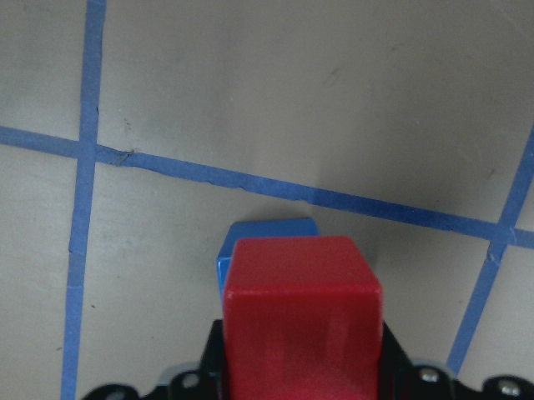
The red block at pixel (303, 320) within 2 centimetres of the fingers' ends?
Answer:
no
